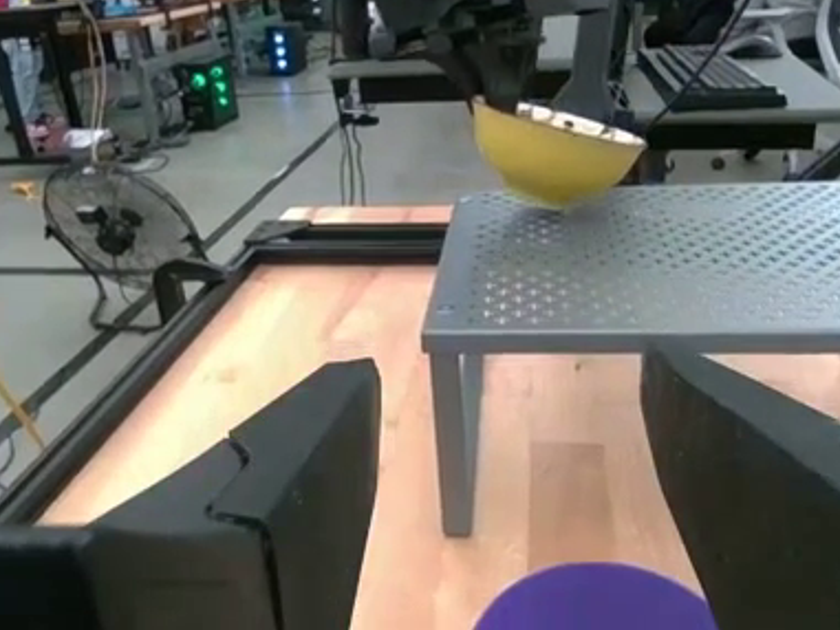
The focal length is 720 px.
sideways alignment to the bowl at pixel x=561, y=155 (millimetres; use signs: + is left): -65
the bowl at pixel x=561, y=155 ahead of fingertips along the gripper's pointing direction (millimetres): 338
